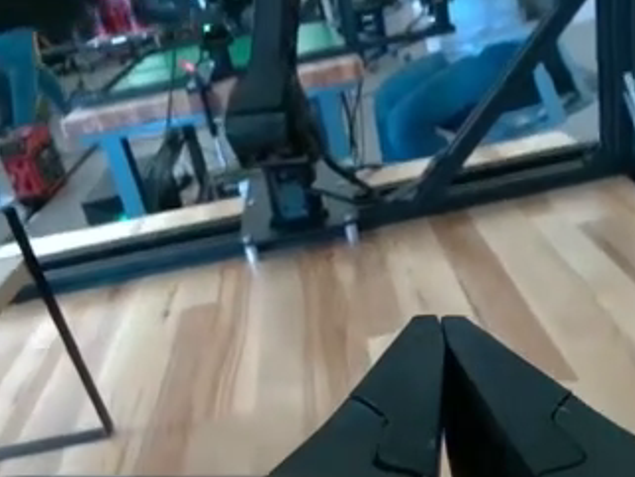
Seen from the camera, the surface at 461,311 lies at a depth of 51 cm.
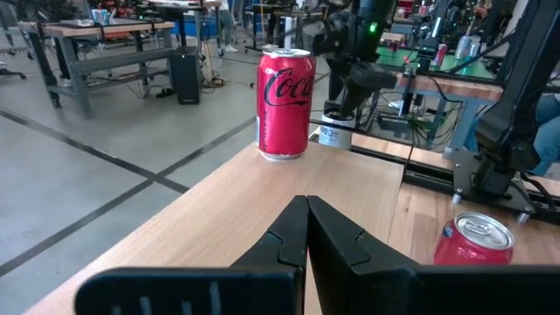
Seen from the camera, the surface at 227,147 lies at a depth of 249 cm.
